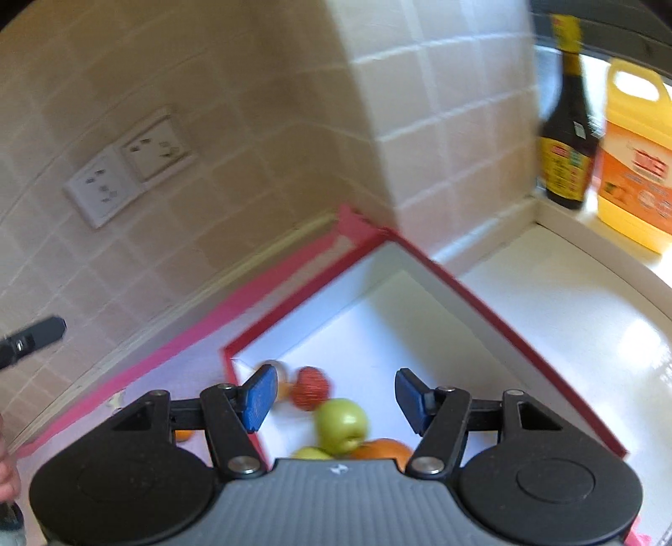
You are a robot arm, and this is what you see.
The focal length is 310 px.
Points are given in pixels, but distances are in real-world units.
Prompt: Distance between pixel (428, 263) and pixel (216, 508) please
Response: 26.6 cm

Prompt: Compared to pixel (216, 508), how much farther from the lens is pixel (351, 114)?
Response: 21.2 cm

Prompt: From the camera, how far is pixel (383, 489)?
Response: 5.0 cm

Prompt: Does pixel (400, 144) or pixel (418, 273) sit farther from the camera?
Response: Pixel (418, 273)

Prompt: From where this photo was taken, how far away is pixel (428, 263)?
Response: 27.8 cm

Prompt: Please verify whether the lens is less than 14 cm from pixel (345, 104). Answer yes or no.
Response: No

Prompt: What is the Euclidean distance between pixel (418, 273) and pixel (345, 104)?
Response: 18.3 cm

